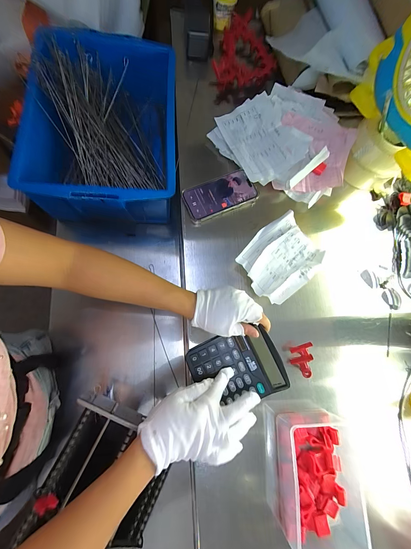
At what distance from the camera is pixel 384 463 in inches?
24.16

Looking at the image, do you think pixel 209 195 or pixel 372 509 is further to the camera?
pixel 372 509

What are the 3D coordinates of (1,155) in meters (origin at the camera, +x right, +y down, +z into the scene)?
(-0.777, -0.455, 0.859)

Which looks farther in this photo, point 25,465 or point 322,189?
point 322,189

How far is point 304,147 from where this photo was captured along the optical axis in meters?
0.48

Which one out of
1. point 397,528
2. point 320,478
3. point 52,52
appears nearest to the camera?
point 320,478

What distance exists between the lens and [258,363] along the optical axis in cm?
38.7

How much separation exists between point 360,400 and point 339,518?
0.44m

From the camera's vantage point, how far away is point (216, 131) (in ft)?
1.58

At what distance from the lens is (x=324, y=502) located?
1.210 ft

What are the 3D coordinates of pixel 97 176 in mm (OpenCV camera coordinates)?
(-252, -229, 525)

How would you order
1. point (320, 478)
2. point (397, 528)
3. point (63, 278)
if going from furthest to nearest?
point (397, 528) → point (320, 478) → point (63, 278)

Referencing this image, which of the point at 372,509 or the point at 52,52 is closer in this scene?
the point at 52,52

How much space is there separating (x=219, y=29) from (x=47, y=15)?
50.6 centimetres

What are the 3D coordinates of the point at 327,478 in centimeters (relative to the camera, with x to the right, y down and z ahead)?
(19.3, 32.1, 36.6)

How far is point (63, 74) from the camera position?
1.511 ft

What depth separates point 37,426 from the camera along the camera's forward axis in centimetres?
34.6

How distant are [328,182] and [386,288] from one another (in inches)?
10.41

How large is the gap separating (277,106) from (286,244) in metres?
0.32

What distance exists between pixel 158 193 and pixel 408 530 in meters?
0.91

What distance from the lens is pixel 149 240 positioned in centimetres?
58.7

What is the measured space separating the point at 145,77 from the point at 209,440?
76.1 centimetres

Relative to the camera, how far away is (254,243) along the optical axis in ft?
1.46
